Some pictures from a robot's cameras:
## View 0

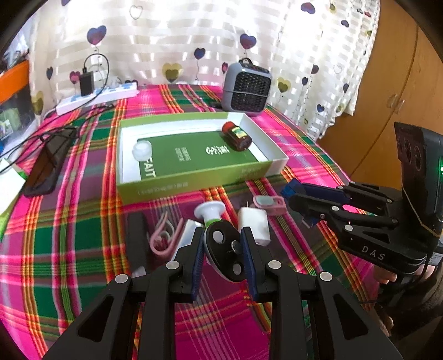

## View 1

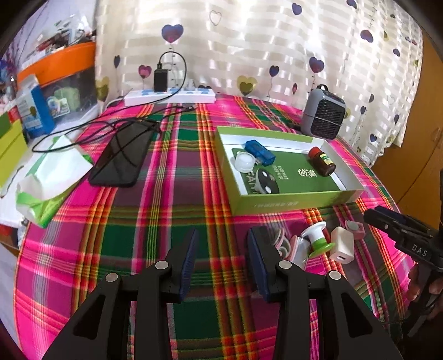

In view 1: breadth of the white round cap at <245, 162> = 29 millimetres.
